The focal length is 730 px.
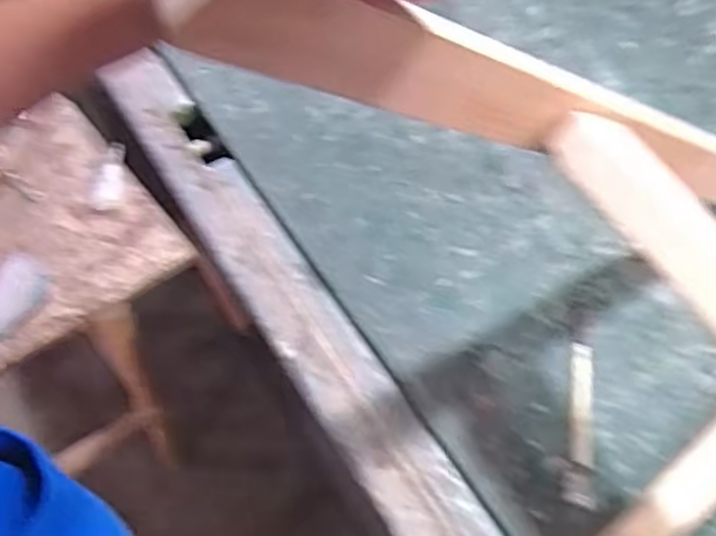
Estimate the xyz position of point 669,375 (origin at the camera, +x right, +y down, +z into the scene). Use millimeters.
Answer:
(298, 103, 701)

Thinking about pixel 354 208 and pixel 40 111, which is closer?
pixel 354 208

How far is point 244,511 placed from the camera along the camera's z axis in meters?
1.25

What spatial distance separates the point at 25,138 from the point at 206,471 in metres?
0.68

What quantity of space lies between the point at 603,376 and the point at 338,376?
0.25 metres

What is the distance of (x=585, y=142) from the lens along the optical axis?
1.756 ft

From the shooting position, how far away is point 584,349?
69.6cm

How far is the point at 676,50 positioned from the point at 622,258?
1.278ft

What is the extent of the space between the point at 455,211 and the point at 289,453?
0.66 metres

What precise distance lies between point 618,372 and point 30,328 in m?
0.58

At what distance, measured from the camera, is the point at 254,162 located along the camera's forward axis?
83.8cm

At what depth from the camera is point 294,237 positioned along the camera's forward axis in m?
0.78

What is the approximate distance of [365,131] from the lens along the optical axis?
2.846ft

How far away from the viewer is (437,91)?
0.46 m

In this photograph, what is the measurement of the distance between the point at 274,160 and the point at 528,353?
35.8cm

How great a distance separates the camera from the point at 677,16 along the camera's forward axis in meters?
1.03

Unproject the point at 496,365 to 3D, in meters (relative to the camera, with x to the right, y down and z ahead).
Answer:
(0.132, 0.093, 0.697)

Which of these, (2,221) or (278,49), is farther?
(2,221)

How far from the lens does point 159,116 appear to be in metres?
0.88

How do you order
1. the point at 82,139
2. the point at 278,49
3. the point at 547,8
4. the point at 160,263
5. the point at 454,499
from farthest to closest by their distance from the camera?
the point at 547,8 → the point at 82,139 → the point at 160,263 → the point at 454,499 → the point at 278,49

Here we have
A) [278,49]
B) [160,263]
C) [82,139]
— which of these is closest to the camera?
[278,49]

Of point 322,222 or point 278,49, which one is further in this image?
point 322,222

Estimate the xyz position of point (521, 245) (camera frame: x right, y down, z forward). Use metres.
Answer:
(0.176, -0.024, 0.785)
